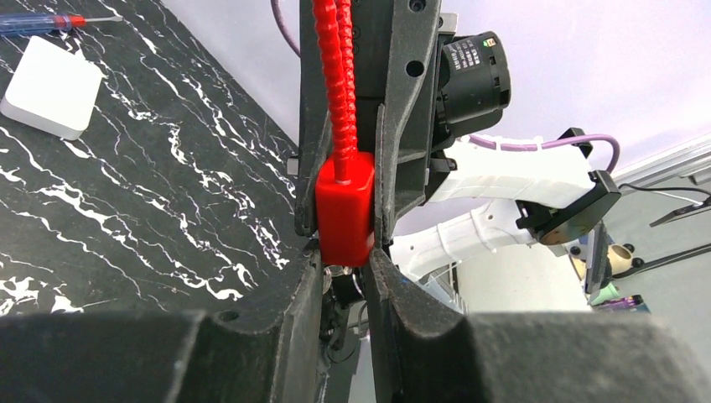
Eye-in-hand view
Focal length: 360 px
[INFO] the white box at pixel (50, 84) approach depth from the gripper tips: 26.2 cm
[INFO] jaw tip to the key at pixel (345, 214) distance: 3.5 cm
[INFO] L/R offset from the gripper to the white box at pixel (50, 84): left: 31.7 cm
